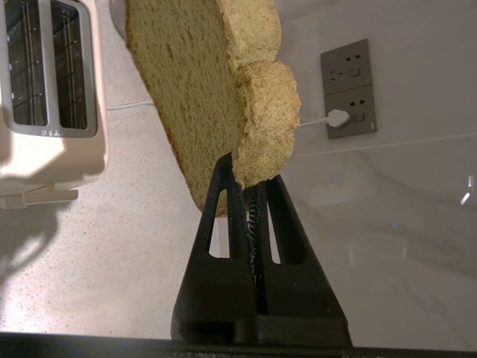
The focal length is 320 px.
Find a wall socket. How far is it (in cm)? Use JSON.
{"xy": [347, 72], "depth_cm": 59.0}
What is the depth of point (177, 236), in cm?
65.0
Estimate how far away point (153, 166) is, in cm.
61.5
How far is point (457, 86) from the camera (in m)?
0.493
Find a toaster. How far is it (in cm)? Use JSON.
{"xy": [15, 61], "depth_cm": 28.3}
